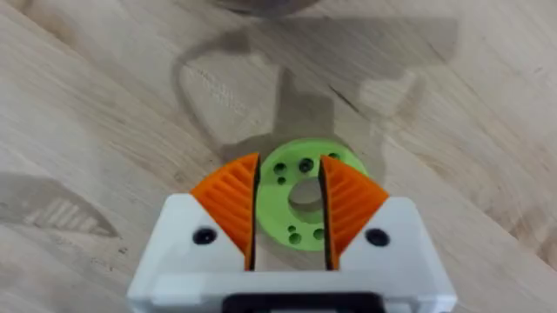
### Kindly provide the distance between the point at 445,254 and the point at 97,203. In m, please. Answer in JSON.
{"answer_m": 0.297}

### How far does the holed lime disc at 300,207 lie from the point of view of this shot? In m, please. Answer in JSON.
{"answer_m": 0.257}

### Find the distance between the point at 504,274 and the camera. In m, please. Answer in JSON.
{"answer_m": 0.287}

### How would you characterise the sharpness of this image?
Soft and slightly blurry

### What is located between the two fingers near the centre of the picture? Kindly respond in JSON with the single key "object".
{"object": "green disc with holes"}

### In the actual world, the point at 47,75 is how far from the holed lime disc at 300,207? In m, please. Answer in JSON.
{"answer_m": 0.212}

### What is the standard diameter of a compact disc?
120 millimetres

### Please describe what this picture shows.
A white gripper with ribbed orange fingertips is positioned over a green disc with several holes, which rests on a pale wood-grain surface marked by shadows.

